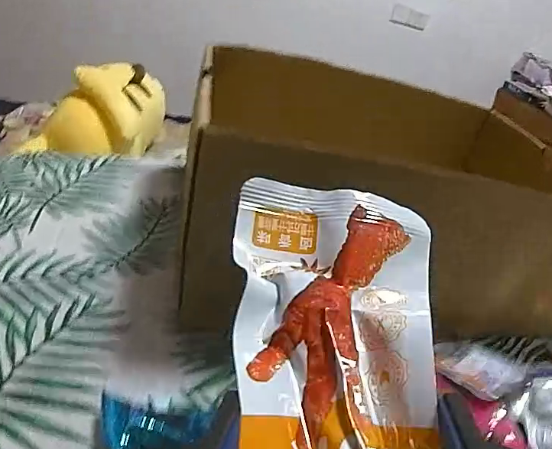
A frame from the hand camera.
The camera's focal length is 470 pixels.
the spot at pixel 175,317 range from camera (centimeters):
27.9
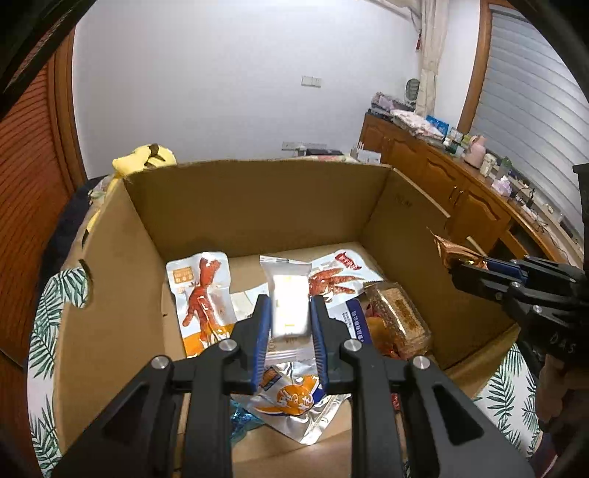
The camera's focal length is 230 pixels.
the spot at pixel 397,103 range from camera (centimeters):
151.7
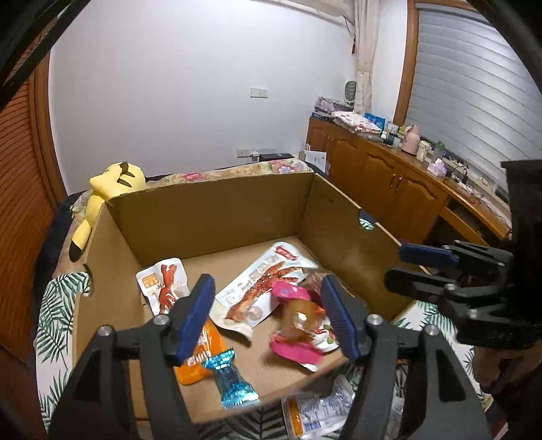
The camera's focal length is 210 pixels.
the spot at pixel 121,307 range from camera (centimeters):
16.6
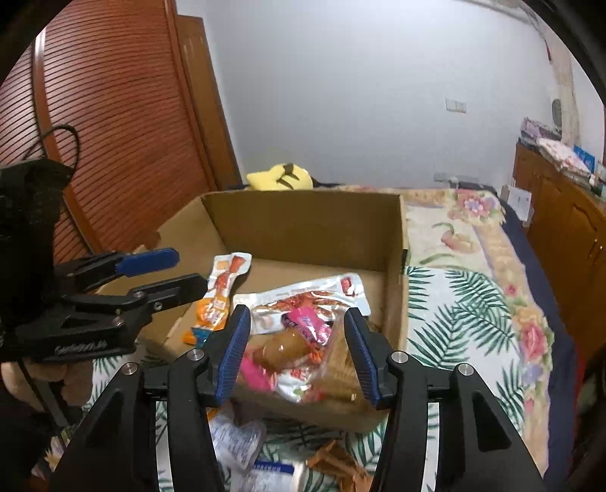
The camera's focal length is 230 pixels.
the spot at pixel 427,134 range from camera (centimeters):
143.7
